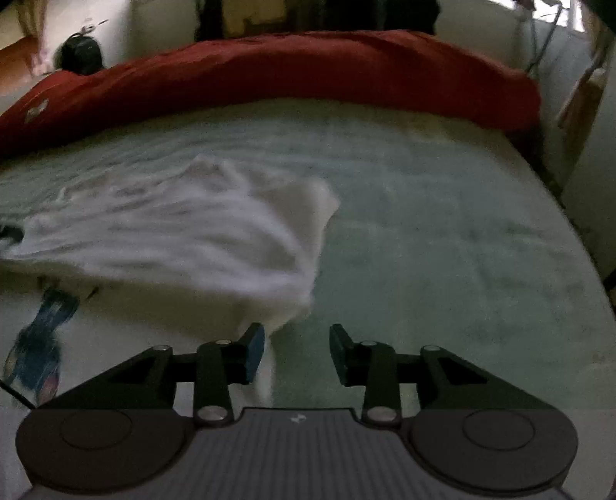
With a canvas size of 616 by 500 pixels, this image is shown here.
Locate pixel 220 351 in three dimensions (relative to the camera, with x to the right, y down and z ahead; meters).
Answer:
(-0.024, 0.030, 0.087)

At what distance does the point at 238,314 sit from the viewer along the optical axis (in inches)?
7.56

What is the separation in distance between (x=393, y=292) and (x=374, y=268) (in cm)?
2.6

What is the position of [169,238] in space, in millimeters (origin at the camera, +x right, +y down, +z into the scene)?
(-116, -18, 248)

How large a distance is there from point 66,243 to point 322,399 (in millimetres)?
324

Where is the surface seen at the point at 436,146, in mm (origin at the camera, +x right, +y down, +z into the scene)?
(213, -168, 372)

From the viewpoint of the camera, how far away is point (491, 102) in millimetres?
426

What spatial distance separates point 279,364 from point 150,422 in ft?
0.461

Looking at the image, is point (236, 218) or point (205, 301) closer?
point (205, 301)

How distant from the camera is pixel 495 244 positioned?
0.802 feet

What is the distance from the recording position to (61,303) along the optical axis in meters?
0.202

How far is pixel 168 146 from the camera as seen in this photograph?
40.1 centimetres

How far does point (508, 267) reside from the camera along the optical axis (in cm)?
22.5

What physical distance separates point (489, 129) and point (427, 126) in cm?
18.2

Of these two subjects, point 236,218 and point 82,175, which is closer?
point 236,218

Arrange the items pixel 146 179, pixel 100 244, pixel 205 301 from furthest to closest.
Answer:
pixel 146 179
pixel 100 244
pixel 205 301

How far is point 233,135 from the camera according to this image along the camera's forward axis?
1.322ft

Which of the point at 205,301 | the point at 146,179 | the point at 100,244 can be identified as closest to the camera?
the point at 205,301

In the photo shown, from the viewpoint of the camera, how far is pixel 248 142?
1.253 ft

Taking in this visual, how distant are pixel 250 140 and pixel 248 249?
22.7 cm

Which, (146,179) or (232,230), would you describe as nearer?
(232,230)

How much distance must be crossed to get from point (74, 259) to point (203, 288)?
0.559ft

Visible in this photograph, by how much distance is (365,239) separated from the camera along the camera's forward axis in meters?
0.249
